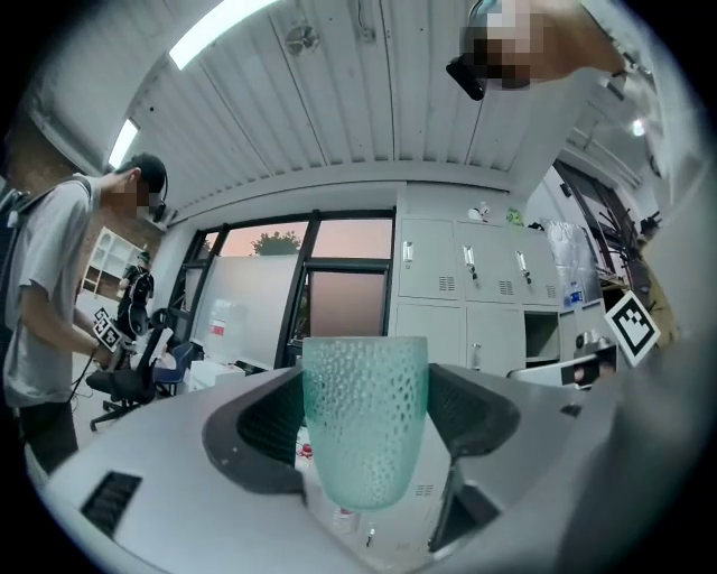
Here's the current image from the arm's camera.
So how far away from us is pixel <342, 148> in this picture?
about 140.3 centimetres
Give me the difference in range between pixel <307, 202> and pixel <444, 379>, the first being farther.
about 172.0 centimetres
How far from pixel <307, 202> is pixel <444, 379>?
about 210.6 centimetres
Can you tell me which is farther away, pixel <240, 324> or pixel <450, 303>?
pixel <240, 324>
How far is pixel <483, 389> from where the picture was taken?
about 4.9 centimetres
